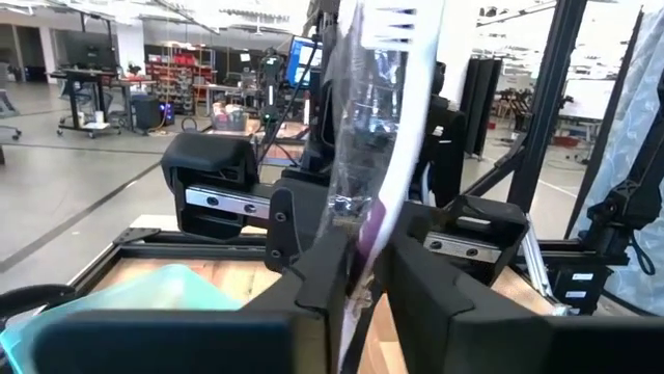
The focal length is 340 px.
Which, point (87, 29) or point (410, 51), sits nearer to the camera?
point (410, 51)

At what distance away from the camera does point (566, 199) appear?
12.744 feet

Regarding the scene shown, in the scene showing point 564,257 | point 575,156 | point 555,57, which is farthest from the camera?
point 575,156

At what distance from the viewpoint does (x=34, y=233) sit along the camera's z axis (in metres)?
2.38

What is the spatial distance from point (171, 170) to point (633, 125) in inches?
103.45

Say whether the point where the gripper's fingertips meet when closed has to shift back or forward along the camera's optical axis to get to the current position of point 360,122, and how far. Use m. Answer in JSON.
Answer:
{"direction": "back", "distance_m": 0.022}

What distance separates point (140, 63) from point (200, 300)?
5674 mm

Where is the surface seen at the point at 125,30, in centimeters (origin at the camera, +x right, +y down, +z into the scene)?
(-304.2, -231.6, 483.4)

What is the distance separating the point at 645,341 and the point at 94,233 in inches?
118.51

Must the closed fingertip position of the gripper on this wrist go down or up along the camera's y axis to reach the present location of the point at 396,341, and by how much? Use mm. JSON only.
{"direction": "down", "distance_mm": 183}

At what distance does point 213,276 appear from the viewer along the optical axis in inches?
21.78

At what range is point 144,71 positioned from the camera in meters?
5.02

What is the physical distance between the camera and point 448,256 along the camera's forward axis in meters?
0.19

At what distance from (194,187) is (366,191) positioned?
11.9 cm

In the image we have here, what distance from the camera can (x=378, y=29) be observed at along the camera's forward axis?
7.8cm

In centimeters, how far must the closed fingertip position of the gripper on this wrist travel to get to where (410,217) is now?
5.7

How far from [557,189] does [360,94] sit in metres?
5.06

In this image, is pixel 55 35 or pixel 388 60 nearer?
pixel 388 60

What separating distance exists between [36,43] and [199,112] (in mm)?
2336

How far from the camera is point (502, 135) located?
15.842 feet

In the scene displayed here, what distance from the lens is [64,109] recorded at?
16.781ft

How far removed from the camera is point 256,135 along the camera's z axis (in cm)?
167.6

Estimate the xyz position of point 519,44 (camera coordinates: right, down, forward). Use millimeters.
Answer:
(2446, -1920, 4386)

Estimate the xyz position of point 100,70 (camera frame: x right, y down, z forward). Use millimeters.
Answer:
(-3428, -1753, 4866)

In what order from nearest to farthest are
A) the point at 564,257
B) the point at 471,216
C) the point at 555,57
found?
the point at 471,216 → the point at 555,57 → the point at 564,257

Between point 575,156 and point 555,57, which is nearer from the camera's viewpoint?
point 555,57

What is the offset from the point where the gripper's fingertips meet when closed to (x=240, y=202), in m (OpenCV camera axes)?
(-0.060, -0.013, 0.071)
